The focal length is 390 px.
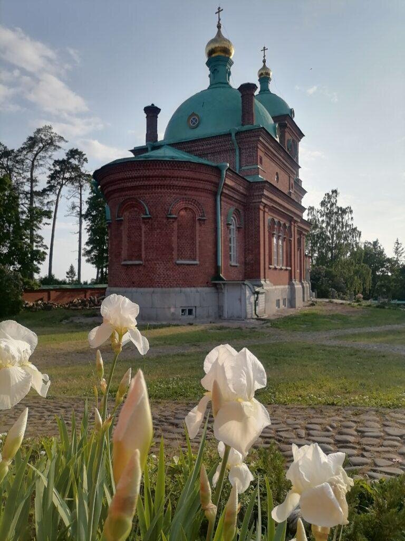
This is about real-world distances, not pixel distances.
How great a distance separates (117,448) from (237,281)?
15.4 meters

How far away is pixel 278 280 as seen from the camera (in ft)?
71.6

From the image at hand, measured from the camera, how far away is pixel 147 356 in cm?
898

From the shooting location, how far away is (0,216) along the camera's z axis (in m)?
21.2

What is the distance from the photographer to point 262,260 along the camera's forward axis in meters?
18.8

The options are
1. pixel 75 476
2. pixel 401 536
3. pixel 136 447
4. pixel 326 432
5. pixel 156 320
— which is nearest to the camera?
pixel 136 447

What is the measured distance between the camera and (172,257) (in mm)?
15352

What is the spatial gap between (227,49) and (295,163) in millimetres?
8236

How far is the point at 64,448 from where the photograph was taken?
6.87 feet

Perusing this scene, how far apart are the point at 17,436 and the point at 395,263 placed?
56109 mm

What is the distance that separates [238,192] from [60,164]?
2337 cm

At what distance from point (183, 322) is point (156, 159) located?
6.25 meters

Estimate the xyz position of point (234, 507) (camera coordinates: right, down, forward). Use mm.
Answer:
(83, 603, 1001)

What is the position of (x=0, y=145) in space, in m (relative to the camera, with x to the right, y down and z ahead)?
(-16.73, -10.35, 32.62)

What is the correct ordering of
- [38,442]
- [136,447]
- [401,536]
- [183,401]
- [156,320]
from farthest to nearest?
[156,320] > [183,401] > [38,442] > [401,536] > [136,447]

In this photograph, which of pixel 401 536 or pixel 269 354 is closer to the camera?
pixel 401 536

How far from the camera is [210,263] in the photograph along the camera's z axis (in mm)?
16188

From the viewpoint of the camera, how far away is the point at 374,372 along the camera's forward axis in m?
7.46

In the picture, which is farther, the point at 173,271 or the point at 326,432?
the point at 173,271

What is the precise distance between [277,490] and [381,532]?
0.67 m

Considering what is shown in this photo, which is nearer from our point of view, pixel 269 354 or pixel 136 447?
pixel 136 447

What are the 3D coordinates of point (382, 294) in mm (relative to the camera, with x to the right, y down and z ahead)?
(20904, 2793, 45781)

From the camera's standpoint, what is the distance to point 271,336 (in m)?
12.4
